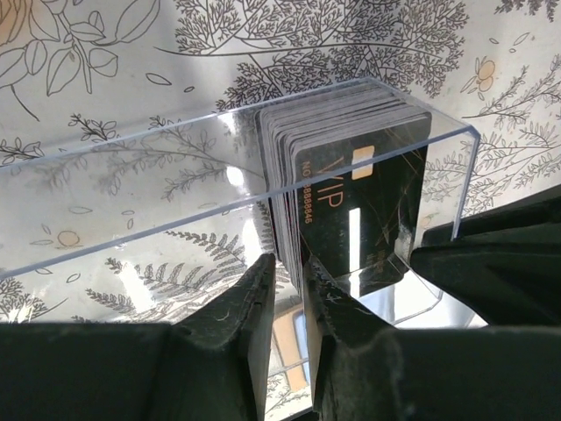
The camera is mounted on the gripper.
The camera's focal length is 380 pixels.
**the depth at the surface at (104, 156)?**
14.5 centimeters

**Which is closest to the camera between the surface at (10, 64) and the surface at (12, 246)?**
the surface at (10, 64)

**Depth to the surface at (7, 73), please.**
12.1 centimeters

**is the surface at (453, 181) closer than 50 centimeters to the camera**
yes

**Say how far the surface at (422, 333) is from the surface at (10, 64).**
14.2 centimeters

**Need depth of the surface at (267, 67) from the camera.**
14.8 centimeters

